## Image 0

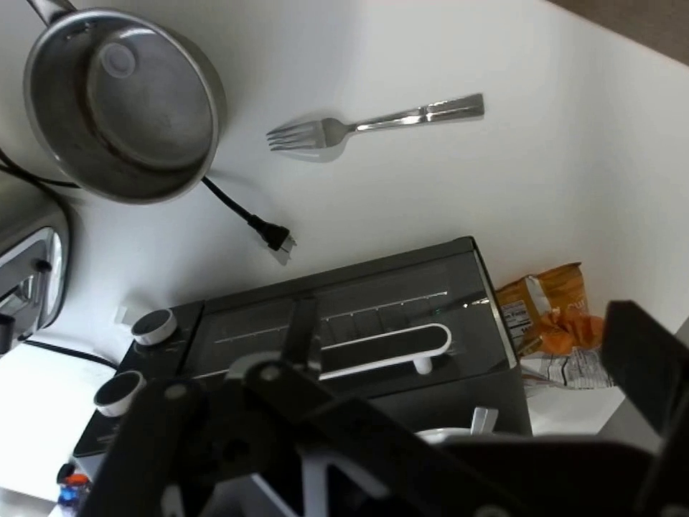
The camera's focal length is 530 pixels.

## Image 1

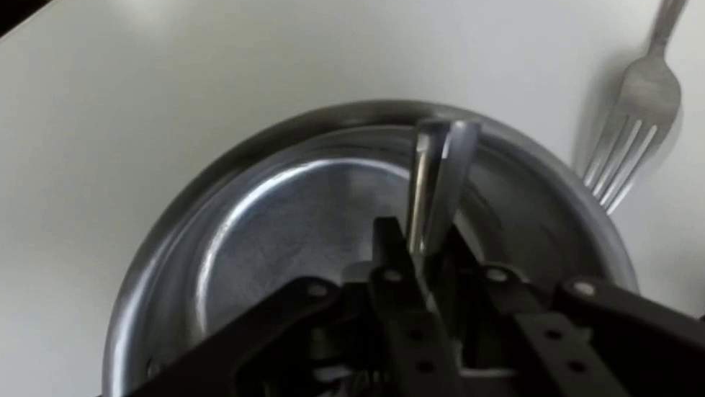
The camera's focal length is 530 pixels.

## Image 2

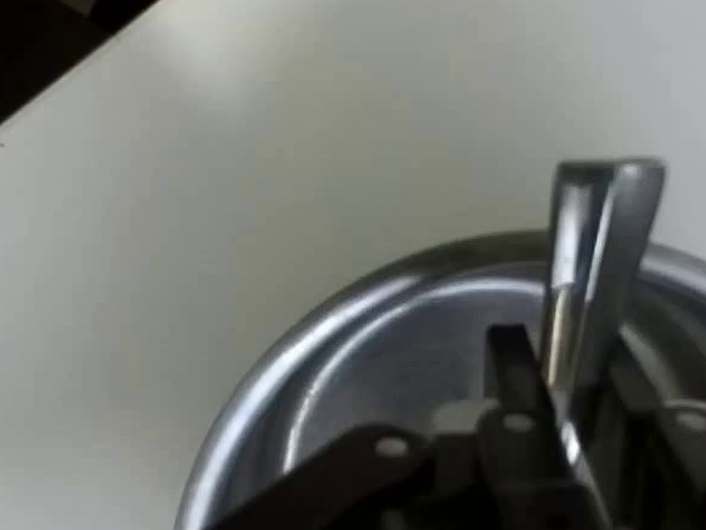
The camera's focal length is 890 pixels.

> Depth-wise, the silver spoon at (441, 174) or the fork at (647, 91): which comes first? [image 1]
the silver spoon
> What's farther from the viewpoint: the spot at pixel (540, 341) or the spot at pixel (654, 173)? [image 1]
the spot at pixel (654, 173)
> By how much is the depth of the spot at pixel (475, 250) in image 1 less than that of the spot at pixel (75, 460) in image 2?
5 centimeters
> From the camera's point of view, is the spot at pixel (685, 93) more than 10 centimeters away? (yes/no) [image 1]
yes
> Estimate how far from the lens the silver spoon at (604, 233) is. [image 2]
14 centimeters
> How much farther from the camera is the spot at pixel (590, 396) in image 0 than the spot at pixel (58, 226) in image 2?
36 centimeters
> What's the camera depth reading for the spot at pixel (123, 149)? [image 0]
51 centimeters
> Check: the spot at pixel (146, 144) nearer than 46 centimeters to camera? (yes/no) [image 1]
yes
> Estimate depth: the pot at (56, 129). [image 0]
46 centimeters
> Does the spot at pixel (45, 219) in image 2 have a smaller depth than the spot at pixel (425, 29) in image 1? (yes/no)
no
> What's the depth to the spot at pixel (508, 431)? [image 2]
12 centimeters
